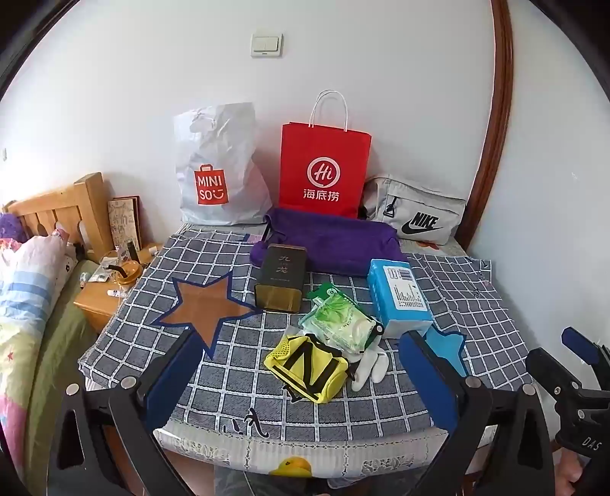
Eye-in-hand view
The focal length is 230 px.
Which one is more in the foreground, the folded purple towel or the blue tissue box?
(a) the blue tissue box
(b) the folded purple towel
=> a
Judging from the image, how far is the white Miniso bag seen at (217, 167) from the folded purple towel seen at (334, 239)?
(a) 17.3 centimetres
(b) 34.0 centimetres
=> b
Could you tell me whether the dark tin would fit into a gap 5.9 centimetres wide?
(a) No
(b) Yes
=> a
Estimate how far the red paper bag seen at (324, 167) lies from the dark tin seen at (282, 278) in the physical scene.
(a) 23.7 centimetres
(b) 33.8 centimetres
=> b
Of the white Miniso bag seen at (217, 167) and the dark tin, which one is farther from the camera?
(a) the dark tin
(b) the white Miniso bag
=> b
Is the grey Nike pouch or is the green tissue pack the farther one from the camera?
(a) the green tissue pack
(b) the grey Nike pouch
=> b
